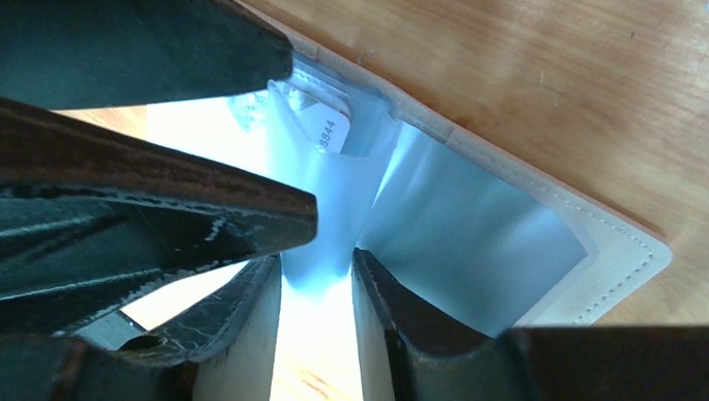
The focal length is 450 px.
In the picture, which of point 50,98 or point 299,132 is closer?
point 50,98

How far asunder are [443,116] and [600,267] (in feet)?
0.183

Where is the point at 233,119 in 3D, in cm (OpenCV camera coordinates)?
(-3.9, -2.6, 14.2)

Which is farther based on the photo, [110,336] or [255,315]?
[110,336]

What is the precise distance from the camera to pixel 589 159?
0.360 ft

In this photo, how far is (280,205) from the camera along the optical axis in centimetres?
7.2

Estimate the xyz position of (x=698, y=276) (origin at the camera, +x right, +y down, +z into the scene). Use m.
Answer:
(0.082, 0.018, 0.112)

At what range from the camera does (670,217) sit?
108 mm

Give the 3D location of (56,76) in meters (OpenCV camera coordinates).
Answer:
(-0.063, -0.026, 0.089)

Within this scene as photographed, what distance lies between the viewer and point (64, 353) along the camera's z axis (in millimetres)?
32

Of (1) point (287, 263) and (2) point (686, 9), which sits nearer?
(2) point (686, 9)

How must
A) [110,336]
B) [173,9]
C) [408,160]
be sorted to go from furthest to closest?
[110,336] > [408,160] > [173,9]

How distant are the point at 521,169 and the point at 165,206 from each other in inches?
3.50

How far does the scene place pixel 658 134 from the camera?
102mm

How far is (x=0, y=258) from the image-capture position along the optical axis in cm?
5.8

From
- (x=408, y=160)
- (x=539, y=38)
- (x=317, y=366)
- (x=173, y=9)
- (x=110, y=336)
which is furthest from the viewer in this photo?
(x=110, y=336)

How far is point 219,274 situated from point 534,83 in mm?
155

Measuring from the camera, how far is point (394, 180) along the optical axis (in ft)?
0.421

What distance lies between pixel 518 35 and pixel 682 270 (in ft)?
0.227

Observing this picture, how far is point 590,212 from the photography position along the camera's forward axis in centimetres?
11.3

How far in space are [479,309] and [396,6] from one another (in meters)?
0.088

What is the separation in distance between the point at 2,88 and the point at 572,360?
0.113m

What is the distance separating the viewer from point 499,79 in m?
0.110
